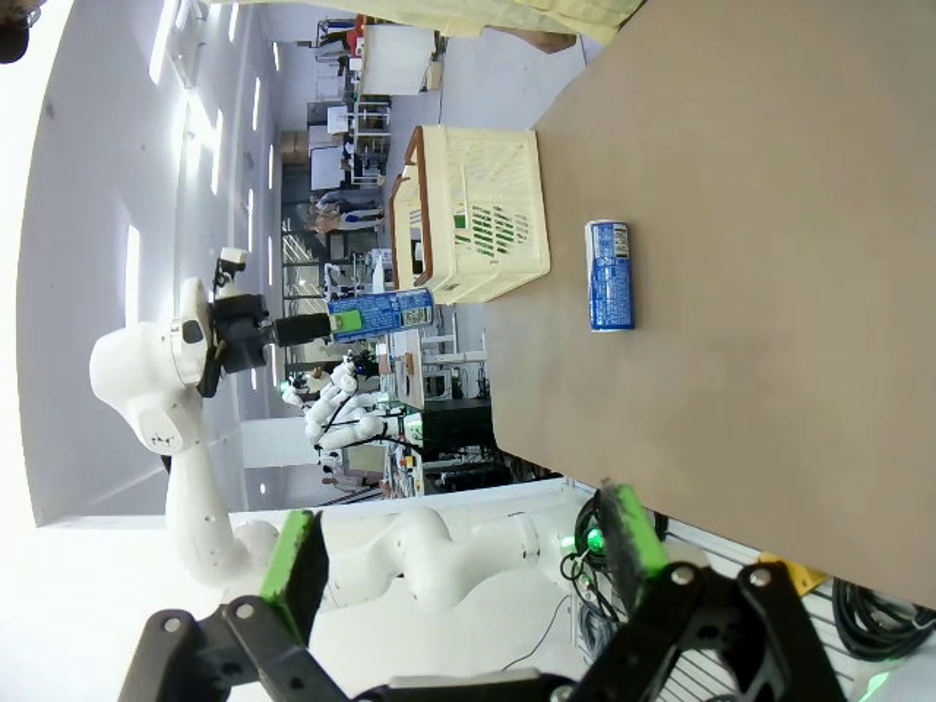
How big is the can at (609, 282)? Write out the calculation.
Real size ≈ 13.1 cm
Edges: (605, 219), (612, 330)
Size in the image = √((612 - 605)² + (330 - 219)²) = 111 px
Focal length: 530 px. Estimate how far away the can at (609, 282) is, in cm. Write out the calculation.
Distance from the camera = focal length · real size / size in the image = 530 · 13.1 / 111 = 62.5 cm
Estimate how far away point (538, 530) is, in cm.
98.7
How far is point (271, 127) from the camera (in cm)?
508.3
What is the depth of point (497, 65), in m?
3.119
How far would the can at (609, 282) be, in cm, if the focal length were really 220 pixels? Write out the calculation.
Distance from the camera = focal length · real size / size in the image = 220 · 13.1 / 111 = 26.0 cm
